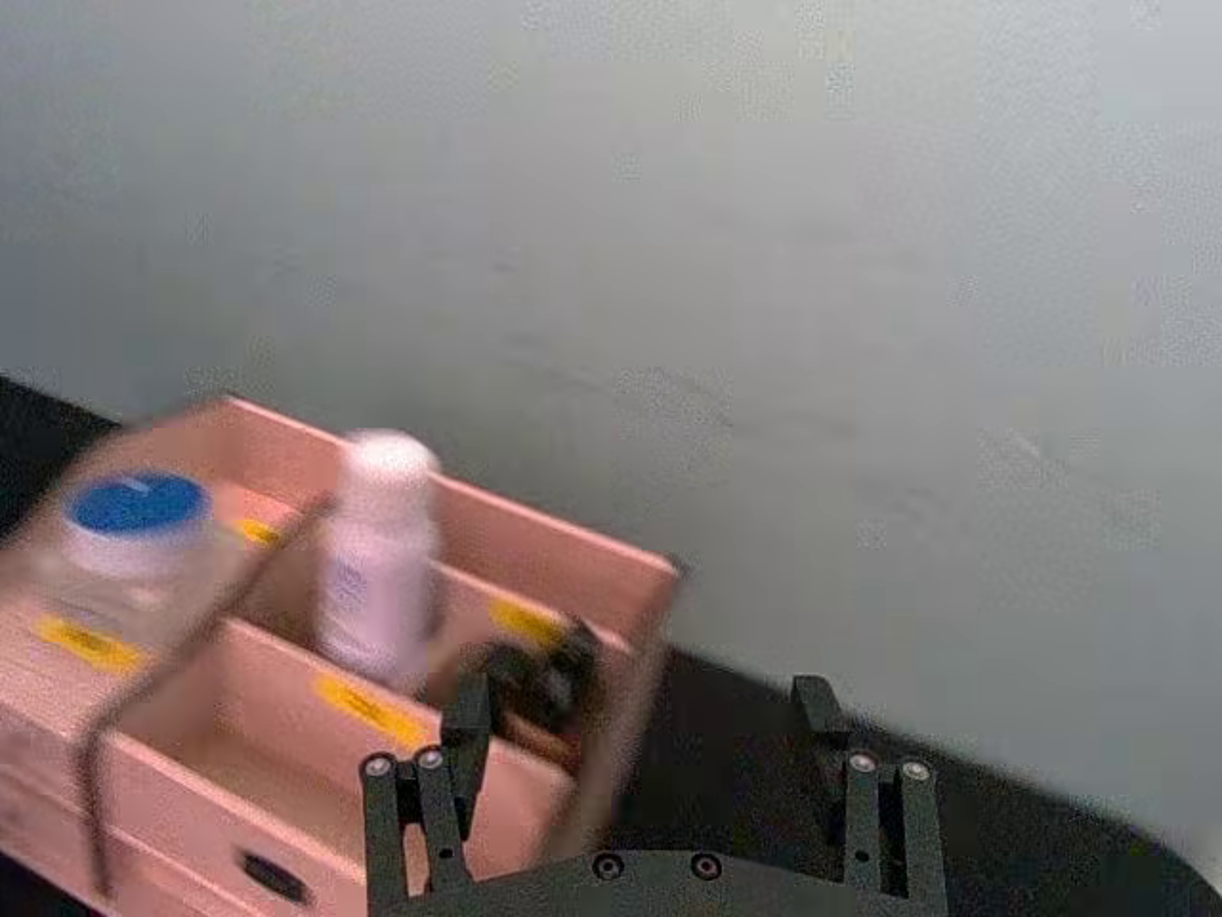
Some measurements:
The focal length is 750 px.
Input: need width of the white bottle at 379,539
Output: 41 millimetres.
Input: Quick question, how long is the white bottle at 379,539?
Output: 103 millimetres.
